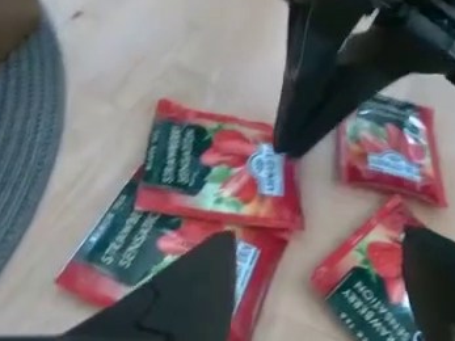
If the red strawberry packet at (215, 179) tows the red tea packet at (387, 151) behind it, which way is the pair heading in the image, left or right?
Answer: left
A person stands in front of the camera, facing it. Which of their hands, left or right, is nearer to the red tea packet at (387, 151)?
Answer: left
